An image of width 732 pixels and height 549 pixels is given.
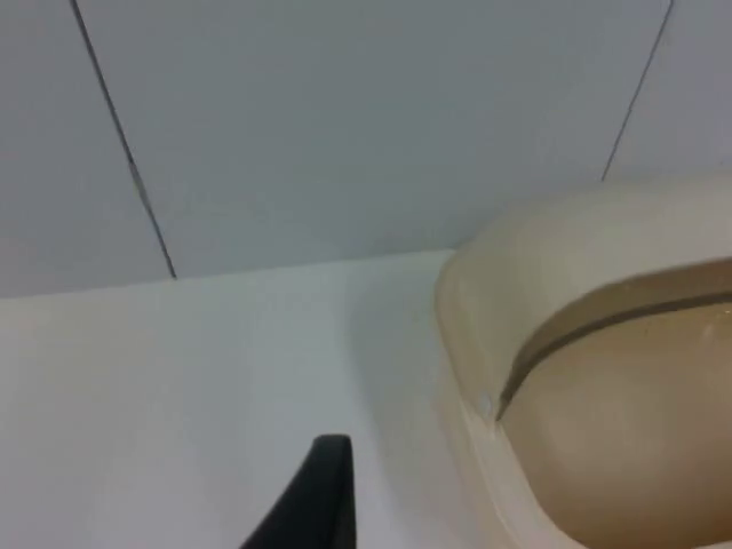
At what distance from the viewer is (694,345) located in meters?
0.62

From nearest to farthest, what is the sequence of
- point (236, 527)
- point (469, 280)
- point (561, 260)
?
point (561, 260), point (469, 280), point (236, 527)

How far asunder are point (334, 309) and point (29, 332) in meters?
0.27

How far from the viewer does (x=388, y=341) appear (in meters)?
0.62

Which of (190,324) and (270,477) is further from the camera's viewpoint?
(190,324)

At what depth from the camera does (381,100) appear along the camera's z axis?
1.732 feet

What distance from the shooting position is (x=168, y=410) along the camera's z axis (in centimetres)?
57.9

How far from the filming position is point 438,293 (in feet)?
1.64

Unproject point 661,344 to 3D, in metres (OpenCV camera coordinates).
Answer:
(0.255, 0.051, 0.620)

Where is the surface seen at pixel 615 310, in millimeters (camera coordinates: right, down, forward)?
(127, 12, 364)

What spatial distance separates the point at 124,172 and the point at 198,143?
0.06 meters

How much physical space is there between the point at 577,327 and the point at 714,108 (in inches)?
13.71

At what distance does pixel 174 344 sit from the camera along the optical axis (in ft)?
2.02

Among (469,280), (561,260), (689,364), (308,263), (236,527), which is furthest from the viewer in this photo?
(308,263)

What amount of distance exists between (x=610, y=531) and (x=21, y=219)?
51.2cm

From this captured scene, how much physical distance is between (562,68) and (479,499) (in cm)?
32.2

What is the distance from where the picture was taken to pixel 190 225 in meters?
0.60

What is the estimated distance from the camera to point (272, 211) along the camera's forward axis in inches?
23.86

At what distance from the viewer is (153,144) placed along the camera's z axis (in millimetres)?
523

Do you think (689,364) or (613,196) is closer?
(613,196)

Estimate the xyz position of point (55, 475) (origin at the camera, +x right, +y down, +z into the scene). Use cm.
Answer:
(-24.2, 14.5, 54.4)

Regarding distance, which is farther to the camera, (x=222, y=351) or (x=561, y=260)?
(x=222, y=351)

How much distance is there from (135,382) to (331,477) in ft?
1.75
